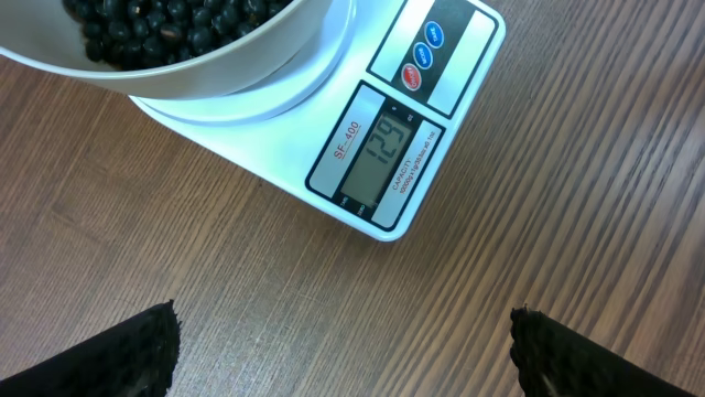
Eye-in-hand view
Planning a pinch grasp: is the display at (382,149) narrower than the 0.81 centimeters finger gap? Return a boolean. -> False
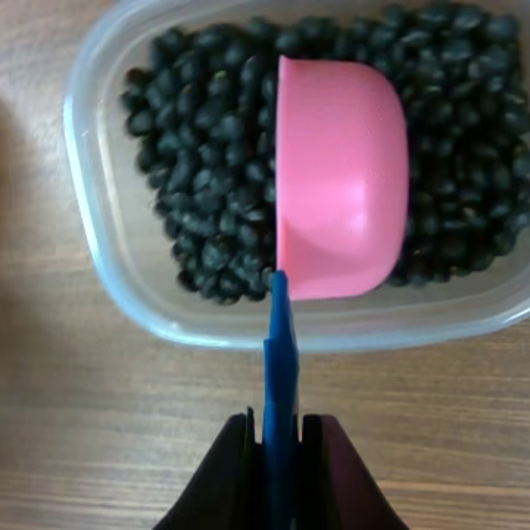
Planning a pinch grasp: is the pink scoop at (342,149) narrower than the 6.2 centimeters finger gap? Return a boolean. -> True
